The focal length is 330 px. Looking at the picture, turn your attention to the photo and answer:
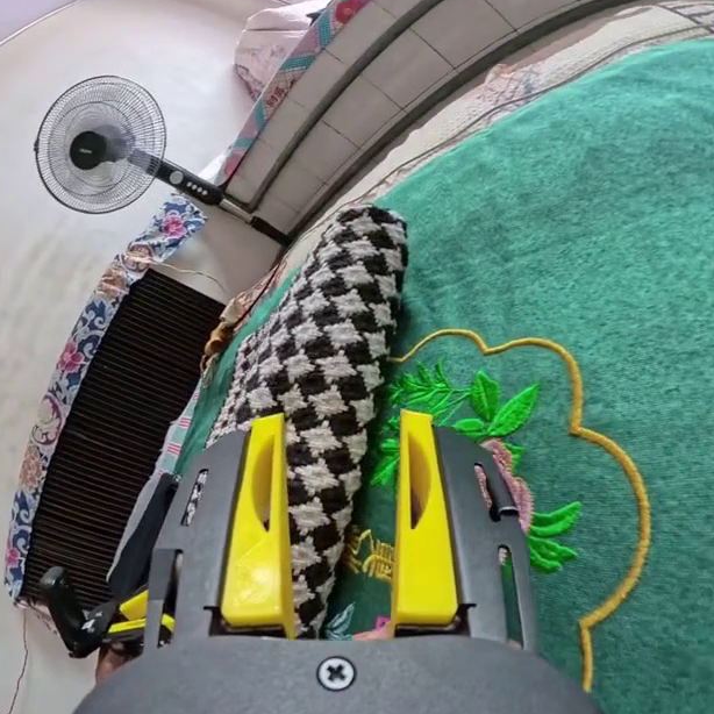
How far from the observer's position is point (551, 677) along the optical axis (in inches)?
1.24

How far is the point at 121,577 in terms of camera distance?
1.879ft

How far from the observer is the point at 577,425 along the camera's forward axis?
121 millimetres

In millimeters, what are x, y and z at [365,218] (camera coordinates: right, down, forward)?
(7, -107, 244)

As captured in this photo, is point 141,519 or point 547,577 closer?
point 547,577

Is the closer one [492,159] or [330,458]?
[330,458]

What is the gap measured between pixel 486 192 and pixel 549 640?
280 mm

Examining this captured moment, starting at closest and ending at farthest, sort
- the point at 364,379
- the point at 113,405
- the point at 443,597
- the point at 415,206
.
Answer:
1. the point at 443,597
2. the point at 364,379
3. the point at 415,206
4. the point at 113,405

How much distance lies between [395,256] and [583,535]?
0.678 feet

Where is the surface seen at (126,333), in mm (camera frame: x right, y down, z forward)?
(-832, -123, 1026)

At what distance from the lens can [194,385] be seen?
113.4 cm

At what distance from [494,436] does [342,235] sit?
177 millimetres

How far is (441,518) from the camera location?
72 millimetres

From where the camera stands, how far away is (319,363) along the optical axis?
0.19 meters

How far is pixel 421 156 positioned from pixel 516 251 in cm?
27.0

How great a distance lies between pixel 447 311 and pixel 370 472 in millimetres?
123

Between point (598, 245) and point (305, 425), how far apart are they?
194 mm

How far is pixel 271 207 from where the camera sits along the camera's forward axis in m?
1.42

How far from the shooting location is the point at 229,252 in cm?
139.6

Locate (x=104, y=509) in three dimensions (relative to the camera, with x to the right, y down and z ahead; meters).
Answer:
(-0.879, 0.479, 0.833)

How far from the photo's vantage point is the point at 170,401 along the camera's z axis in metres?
1.07

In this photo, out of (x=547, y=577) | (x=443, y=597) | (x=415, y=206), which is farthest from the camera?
(x=415, y=206)

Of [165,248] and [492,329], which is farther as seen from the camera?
[165,248]
